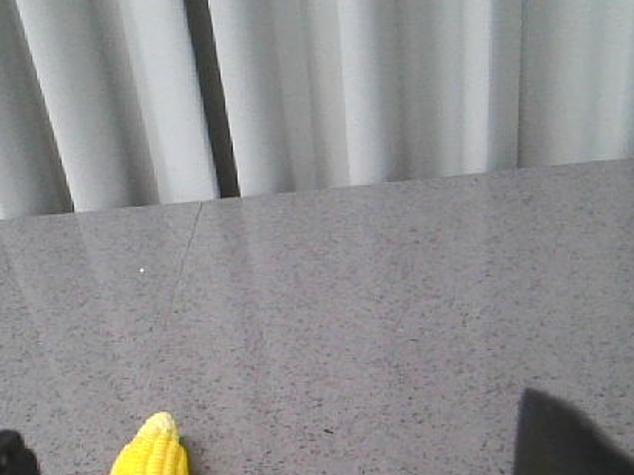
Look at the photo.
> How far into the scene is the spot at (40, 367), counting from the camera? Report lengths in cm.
53.5 centimeters
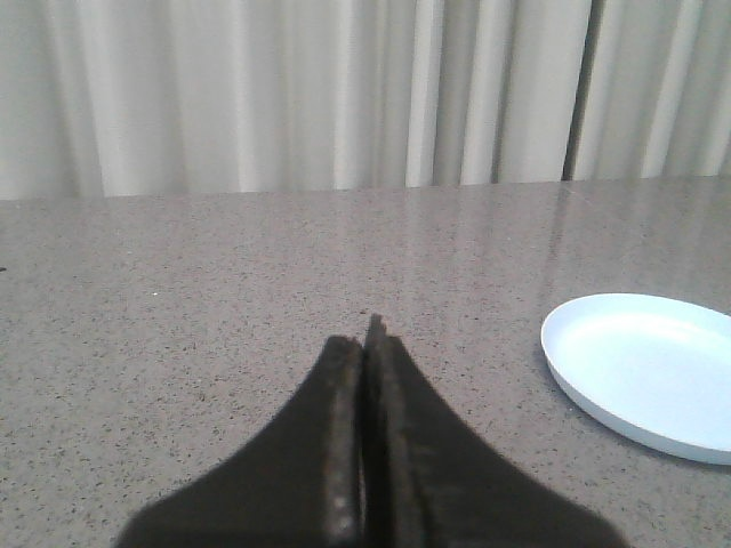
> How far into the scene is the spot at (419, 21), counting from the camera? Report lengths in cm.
72.7 centimeters
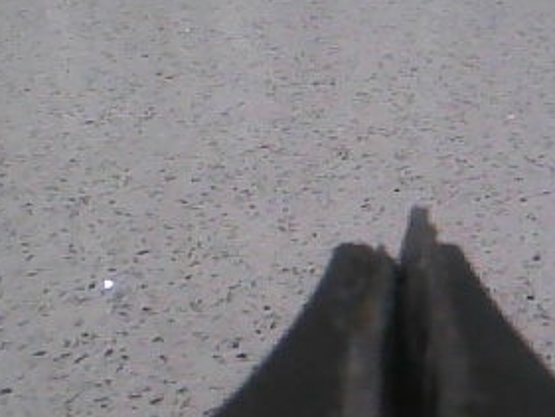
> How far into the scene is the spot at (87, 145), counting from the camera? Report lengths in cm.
34.8 centimeters
